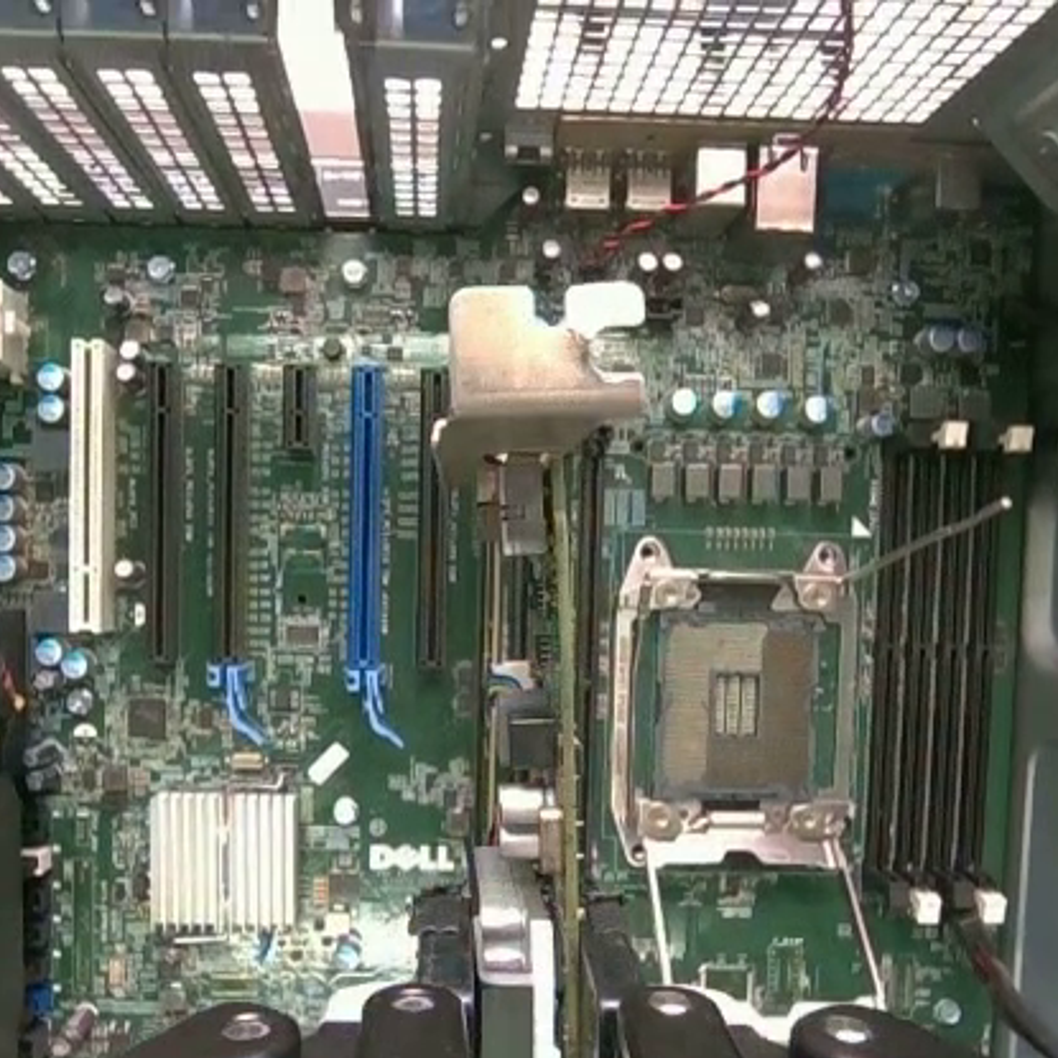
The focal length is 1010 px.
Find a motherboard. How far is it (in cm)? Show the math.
Location: (304, 651)
Edges: (34, 641), (1014, 604)
Span in the image = sqrt((1014 - 34)^2 + (641 - 604)^2) = 981 px
Physical span: about 30.4 cm
Depth = focal length * physical span / span in the image = 1010 * 30.4 / 981 = 31.3 cm
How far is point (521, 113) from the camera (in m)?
0.269
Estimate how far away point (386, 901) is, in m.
0.315
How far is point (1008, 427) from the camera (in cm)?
29.7
